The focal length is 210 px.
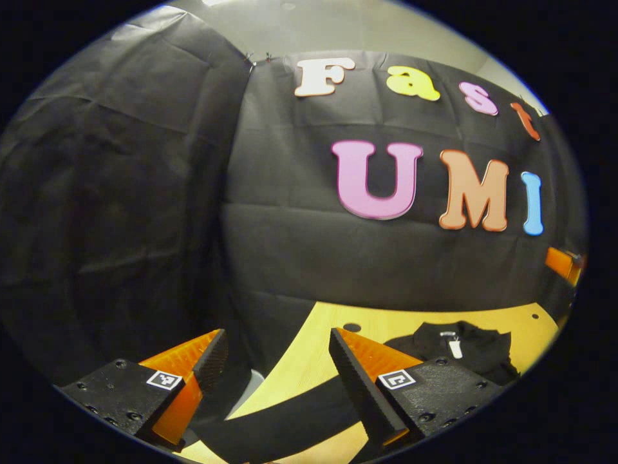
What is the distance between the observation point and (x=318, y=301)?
2.248 feet

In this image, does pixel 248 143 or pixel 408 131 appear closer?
pixel 408 131

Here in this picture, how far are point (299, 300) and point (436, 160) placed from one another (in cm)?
75.1

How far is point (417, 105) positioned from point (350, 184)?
492 millimetres

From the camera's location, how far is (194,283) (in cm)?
55.1

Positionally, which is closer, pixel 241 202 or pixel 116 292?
pixel 116 292

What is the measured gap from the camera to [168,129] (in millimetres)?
375

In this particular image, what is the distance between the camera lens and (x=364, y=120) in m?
0.635

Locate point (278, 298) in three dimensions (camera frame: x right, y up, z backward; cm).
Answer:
(-10.9, -28.1, -71.9)

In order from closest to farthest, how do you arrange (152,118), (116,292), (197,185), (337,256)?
(116,292)
(152,118)
(197,185)
(337,256)

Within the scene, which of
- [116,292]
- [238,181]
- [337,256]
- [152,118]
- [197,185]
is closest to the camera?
[116,292]

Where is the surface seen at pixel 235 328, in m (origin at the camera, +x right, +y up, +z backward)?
(-0.294, -0.464, -0.730)

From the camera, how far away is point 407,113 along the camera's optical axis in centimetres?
58.0

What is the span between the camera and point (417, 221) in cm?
61.0

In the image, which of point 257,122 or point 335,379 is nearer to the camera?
point 335,379

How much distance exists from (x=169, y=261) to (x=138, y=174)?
10.50 inches

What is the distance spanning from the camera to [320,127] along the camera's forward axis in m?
0.684

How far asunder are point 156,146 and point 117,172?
0.136m

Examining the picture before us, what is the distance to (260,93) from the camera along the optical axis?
73.8cm

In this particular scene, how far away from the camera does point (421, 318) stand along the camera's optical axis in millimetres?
528

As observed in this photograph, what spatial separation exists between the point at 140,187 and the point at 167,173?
3.87 inches

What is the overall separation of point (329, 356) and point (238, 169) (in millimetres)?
790

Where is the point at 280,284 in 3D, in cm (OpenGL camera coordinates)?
(-10.1, -21.8, -71.6)
